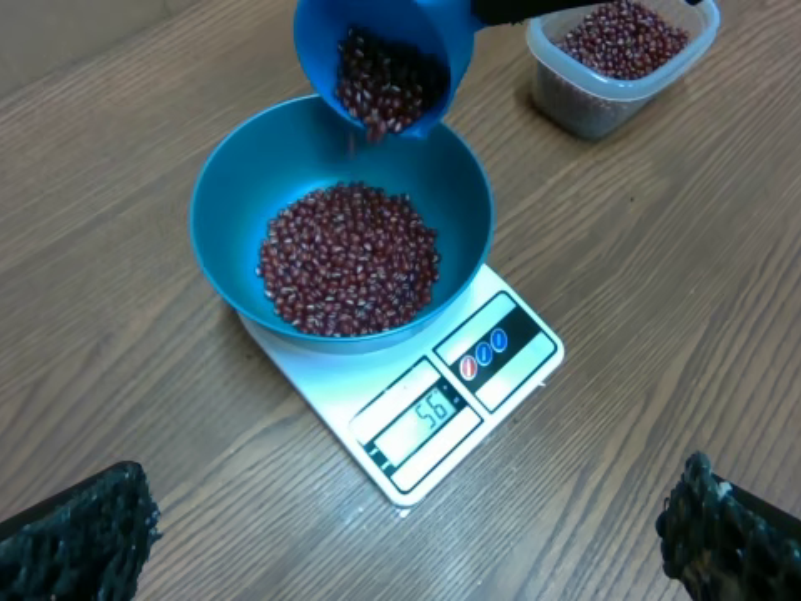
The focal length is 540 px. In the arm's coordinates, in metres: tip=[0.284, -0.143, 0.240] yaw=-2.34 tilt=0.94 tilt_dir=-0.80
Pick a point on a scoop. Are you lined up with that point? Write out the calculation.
Scoop: at (438, 25)
Going straight down, the gripper lands at: (394, 559)
Gap right in the image ≈ 0.008 m
Gap up in the image ≈ 0.196 m
Image right, in the arm's axes = (cos(yaw), sin(yaw)) = (cos(-2.34), sin(-2.34)) = (-0.696, -0.718)
Image up, in the arm's axes = (-sin(yaw), cos(yaw)) = (0.718, -0.696)
Move = gap right × image right + gap up × image up = 0.008 × (-0.696, -0.718) + 0.196 × (0.718, -0.696) = (0.135, -0.142) m
Goal = tip + move = (0.284, -0.143) + (0.135, -0.142) = (0.419, -0.285) m
Distance to move = √(0.135² + (-0.142)²) = 0.196 m
Lined up (within 0.02 m)? 0.196 ≥ 0.02, so no
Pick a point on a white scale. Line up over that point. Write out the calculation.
White scale: at (411, 399)
Going straight down, the gripper lands at: (394, 559)
Gap right in the image ≈ 0.006 m
Gap up in the image ≈ 0.090 m
Image right, in the arm's axes = (cos(yaw), sin(yaw)) = (cos(-2.34), sin(-2.34)) = (-0.696, -0.718)
Image up, in the arm's axes = (-sin(yaw), cos(yaw)) = (0.718, -0.696)
Move = gap right × image right + gap up × image up = 0.006 × (-0.696, -0.718) + 0.090 × (0.718, -0.696) = (0.060, -0.067) m
Goal = tip + move = (0.284, -0.143) + (0.060, -0.067) = (0.344, -0.210) m
Distance to move = √(0.060² + (-0.067)²) = 0.090 m
Lined up before the move (within 0.02 m)? 0.090 ≥ 0.02, so no
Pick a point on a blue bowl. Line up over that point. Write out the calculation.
Blue bowl: at (296, 151)
Going straight down, the gripper lands at: (394, 559)
Gap right in the image ≈ -0.074 m
Gap up in the image ≈ 0.237 m
Image right, in the arm's axes = (cos(yaw), sin(yaw)) = (cos(-2.34), sin(-2.34)) = (-0.696, -0.718)
Image up, in the arm's axes = (-sin(yaw), cos(yaw)) = (0.718, -0.696)
Move = gap right × image right + gap up × image up = -0.074 × (-0.696, -0.718) + 0.237 × (0.718, -0.696) = (0.222, -0.112) m
Goal = tip + move = (0.284, -0.143) + (0.222, -0.112) = (0.506, -0.255) m
Distance to move = √(0.222² + (-0.112)²) = 0.249 m
Lined up before the move (within 0.02 m)? 0.249 ≥ 0.02, so no
